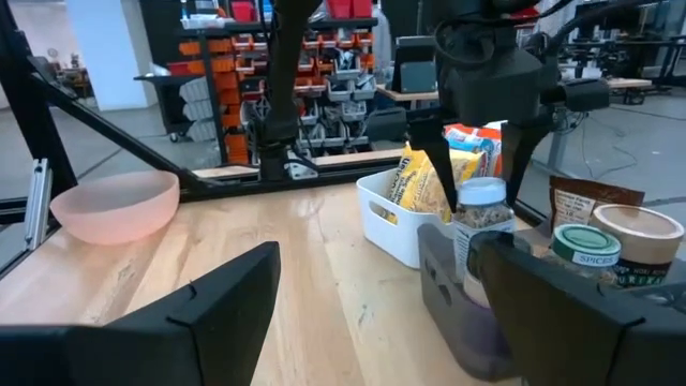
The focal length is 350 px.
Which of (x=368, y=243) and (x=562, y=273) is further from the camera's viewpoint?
(x=368, y=243)

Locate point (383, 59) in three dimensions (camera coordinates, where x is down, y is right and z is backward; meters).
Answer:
(-0.944, 0.259, -2.404)

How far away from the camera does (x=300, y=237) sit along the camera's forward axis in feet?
1.693

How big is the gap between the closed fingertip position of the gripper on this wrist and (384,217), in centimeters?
34.1

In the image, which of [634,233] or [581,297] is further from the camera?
[634,233]

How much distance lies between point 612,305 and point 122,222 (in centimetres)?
56.8

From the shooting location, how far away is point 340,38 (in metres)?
2.186

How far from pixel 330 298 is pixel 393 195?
0.177 meters

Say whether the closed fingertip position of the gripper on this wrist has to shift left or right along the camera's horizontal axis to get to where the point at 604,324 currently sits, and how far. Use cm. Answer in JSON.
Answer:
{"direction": "right", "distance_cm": 3.5}

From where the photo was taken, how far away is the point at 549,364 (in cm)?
7.5

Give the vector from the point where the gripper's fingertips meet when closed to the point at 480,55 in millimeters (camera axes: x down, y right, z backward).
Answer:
(-117, 85, -134)

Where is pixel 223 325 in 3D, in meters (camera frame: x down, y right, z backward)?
(0.026, -0.024, -0.068)

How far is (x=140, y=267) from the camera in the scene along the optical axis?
1.507ft

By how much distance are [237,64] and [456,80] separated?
2425 mm

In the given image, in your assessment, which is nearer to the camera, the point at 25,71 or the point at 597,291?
the point at 597,291

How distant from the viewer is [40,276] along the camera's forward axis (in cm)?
45.0

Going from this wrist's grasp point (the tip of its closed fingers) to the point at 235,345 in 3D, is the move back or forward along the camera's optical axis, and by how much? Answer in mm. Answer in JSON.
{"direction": "back", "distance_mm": 35}

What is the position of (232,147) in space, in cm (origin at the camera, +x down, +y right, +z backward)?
(-36.9, -88.4, -267.9)

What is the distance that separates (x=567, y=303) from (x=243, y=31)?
8.408ft

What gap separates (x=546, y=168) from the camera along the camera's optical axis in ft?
10.038

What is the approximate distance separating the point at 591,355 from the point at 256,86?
2.615m

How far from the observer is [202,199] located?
654mm

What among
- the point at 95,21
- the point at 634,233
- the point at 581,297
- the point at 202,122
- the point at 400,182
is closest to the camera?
the point at 581,297

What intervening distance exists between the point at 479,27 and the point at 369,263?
0.296 meters

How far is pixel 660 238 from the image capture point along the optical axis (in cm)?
26.3

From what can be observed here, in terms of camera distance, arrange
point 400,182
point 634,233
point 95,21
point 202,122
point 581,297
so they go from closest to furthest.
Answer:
point 581,297, point 634,233, point 400,182, point 202,122, point 95,21

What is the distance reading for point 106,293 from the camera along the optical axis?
1.353 ft
